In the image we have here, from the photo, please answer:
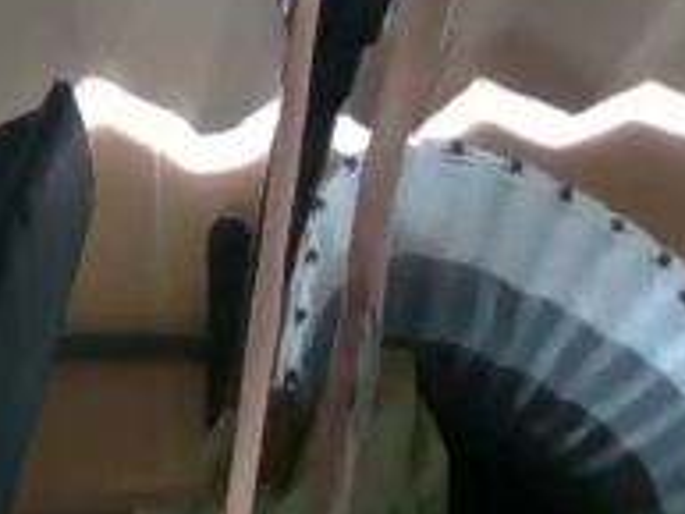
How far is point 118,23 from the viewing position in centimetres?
97.8

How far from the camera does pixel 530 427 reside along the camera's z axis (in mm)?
960

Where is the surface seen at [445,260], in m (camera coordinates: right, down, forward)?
(0.071, 0.002, 0.769)

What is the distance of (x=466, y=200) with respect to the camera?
70.3 cm

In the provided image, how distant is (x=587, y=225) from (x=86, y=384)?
512 mm

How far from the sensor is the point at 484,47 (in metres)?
1.080

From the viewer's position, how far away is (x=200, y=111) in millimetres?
1080

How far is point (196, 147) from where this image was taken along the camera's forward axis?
1.086 meters

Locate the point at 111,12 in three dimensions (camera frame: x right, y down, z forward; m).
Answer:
(-0.185, -0.200, 0.951)

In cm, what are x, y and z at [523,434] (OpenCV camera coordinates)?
(15.5, 14.8, 96.5)

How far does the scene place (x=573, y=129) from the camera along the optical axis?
1.147 metres

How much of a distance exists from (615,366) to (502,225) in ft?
0.550

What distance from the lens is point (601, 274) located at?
717 mm

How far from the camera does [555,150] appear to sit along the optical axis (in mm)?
1142
